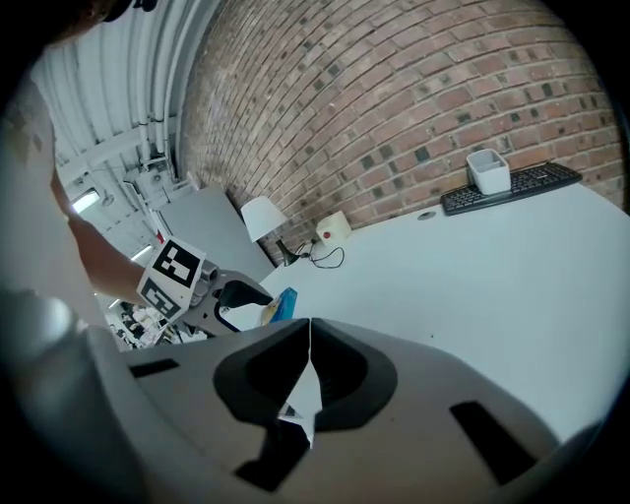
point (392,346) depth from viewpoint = 2.4 inches
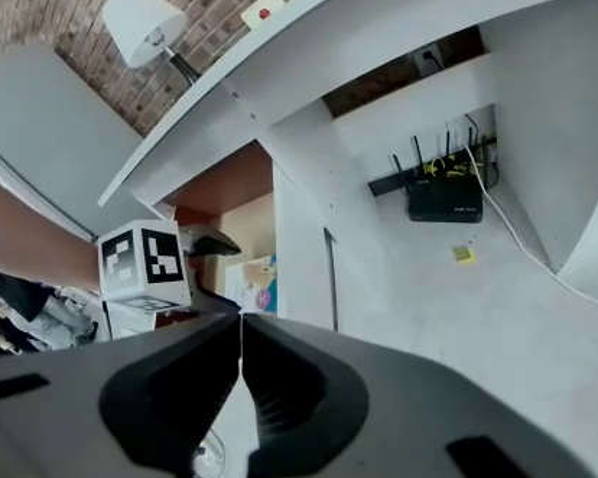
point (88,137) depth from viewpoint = 20.7 inches
